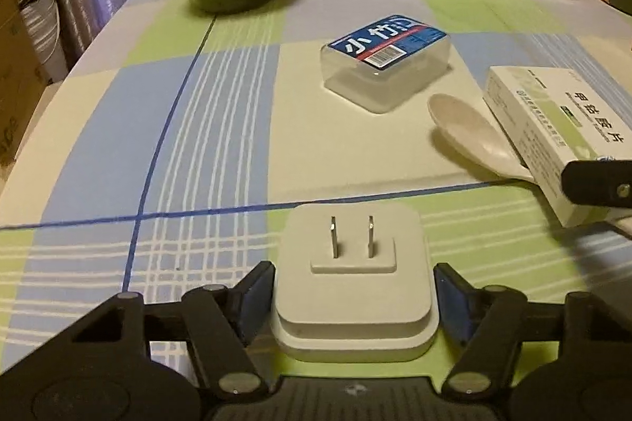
Operator: 85 mm of clearance, enough for the white plug adapter?
Robot: yep
Operator: What's the camera depth reading for the white spoon @ (463, 126)?
Robot: The range from the camera to the white spoon @ (463, 126) is 216 mm.
Operator: Given the white plug adapter and the blue label, return the one farther from the camera.
Robot: Depth comparison of the white plug adapter and the blue label: the farther is the blue label.
